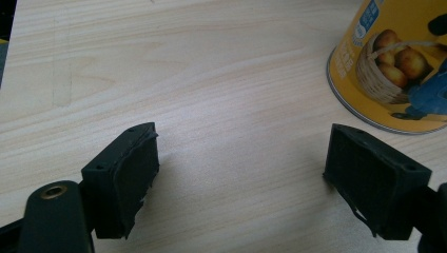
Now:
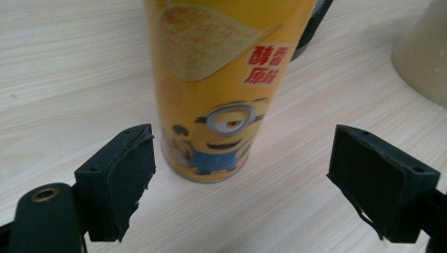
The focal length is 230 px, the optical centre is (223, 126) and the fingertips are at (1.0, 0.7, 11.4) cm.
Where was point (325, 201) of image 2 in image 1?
out of view
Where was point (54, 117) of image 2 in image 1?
[195, 26]
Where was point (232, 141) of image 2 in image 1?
out of view
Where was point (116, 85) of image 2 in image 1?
[261, 0]
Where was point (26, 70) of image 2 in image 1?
out of view
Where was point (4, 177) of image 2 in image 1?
[149, 82]
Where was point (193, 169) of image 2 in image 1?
[398, 107]
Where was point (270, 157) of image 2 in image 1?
out of view
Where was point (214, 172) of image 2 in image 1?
[424, 117]
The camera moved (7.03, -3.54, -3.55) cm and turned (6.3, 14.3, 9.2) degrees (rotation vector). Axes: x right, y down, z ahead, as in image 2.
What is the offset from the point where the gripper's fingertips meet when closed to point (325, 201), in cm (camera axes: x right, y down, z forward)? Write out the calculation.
In image 1: out of view, so can't triangulate
Depth: about 16.9 cm
Right of the camera = (x - centre x) * depth / focal length = (325 - 223) * 16.9 / 230 = 7.5 cm
Down from the camera = (y - centre y) * depth / focal length = (201 - 126) * 16.9 / 230 = 5.5 cm
From the fingertips = (right, down, depth) - fingertips = (7.5, 5.5, 16.9) - (1.0, 0.7, 11.4) = (6.5, 4.8, 5.5) cm
Would closing now pinch that exact spot? no
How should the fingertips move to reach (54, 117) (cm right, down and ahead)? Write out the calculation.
In image 1: (195, 26)
Lens distortion: small
Corrected for the turn = (195, 26) rotated by (-6.3, -14.3, -9.2) degrees = (122, 59)
Disparity in x = 122 - 54 = 68 px
Pixels from centre = 122 - 223 = -101 px
Depth = (focal length * move right - pixels from centre * move ahead) / disparity = (230 * 7.03 - (-101) * (-3.55)) / 68 = (1616.9 - 358.55) / 68 = 1258.35 / 68 = 18.5 cm
Right of the camera: about -13.8 cm
Down from the camera: about -0.7 cm
From the fingertips = (right, down, depth) - fingertips = (-13.8, -0.7, 18.5) - (1.0, 0.7, 11.4) = (-14.8, -1.4, 7.1) cm
Would closing now pinch that exact spot? no
